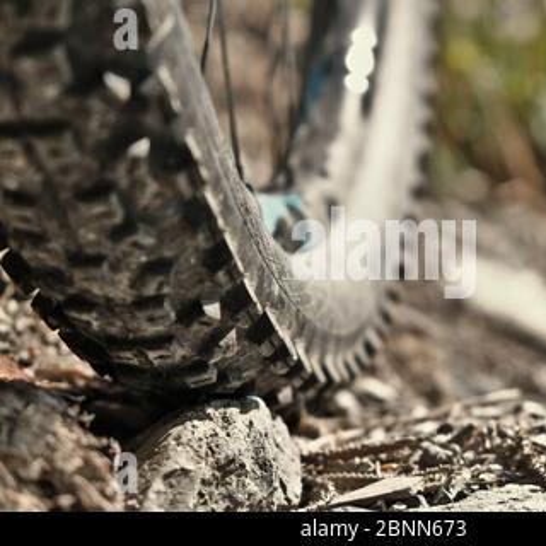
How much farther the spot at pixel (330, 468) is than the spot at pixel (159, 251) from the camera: 9.1 cm.
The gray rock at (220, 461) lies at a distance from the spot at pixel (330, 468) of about 7.1 cm.
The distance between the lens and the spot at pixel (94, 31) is 55.3 cm.
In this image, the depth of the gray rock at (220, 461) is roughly 61.2 cm.
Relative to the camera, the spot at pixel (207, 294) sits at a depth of 60.4 cm.
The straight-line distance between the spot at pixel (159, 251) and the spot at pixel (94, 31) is 6.9 cm.
